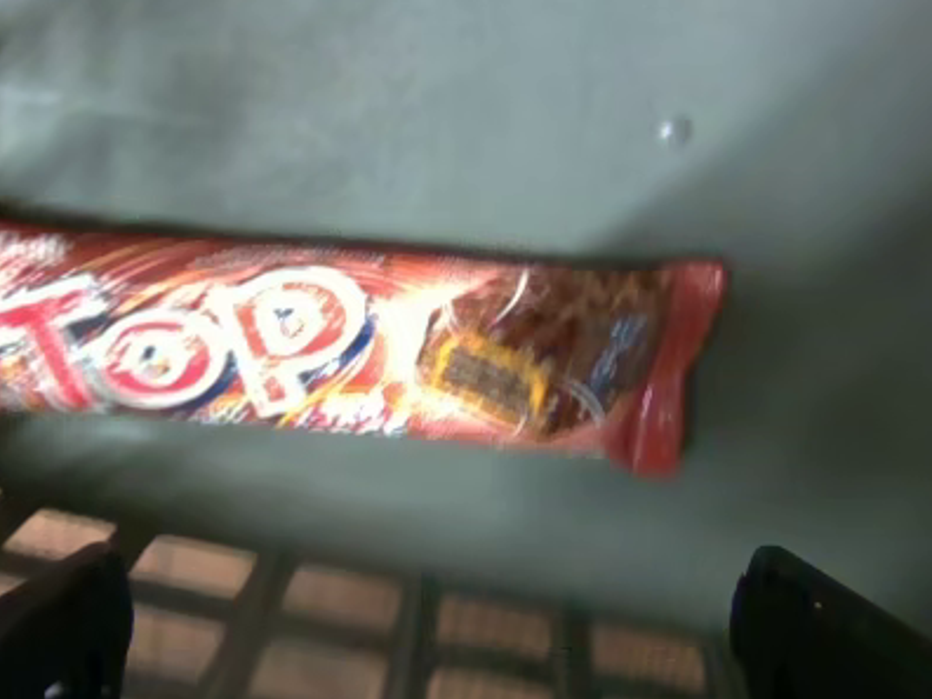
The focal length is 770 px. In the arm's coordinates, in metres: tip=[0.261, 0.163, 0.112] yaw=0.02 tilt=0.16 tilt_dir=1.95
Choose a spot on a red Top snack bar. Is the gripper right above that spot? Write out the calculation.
Red Top snack bar: pixel (340, 354)
Spot straight below the gripper: (442, 371)
Gap right in the image ≈ -0.023 m
Gap up in the image ≈ 0.002 m
Image right, in the arm's axes = (cos(yaw), sin(yaw)) = (cos(0.02), sin(0.02)) = (1.000, 0.020)
Image up, in the arm's axes = (-sin(yaw), cos(yaw)) = (-0.020, 1.000)
Move = gap right × image right + gap up × image up = -0.023 × (1.000, 0.020) + 0.002 × (-0.020, 1.000) = (-0.023, 0.002) m
New position = tip + move = (0.261, 0.163) + (-0.023, 0.002) = (0.238, 0.165) m
Distance to move = √((-0.023)² + 0.002²) = 0.023 m
Lined up (within 0.02 m)? 0.023 ≥ 0.02, so no
